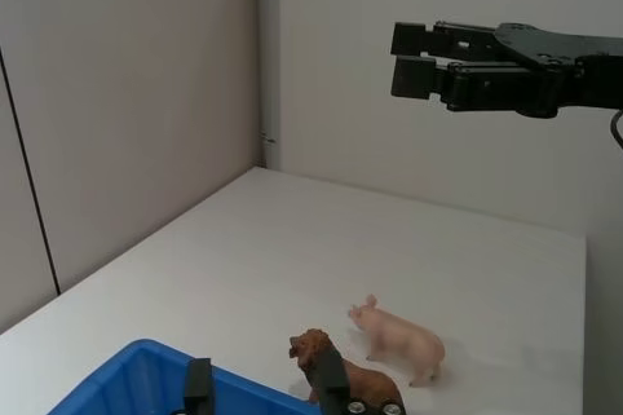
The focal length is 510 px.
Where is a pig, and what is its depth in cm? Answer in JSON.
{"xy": [397, 336], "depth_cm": 43.2}
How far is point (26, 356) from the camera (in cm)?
46.2
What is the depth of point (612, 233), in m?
0.608
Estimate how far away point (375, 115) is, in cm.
71.4
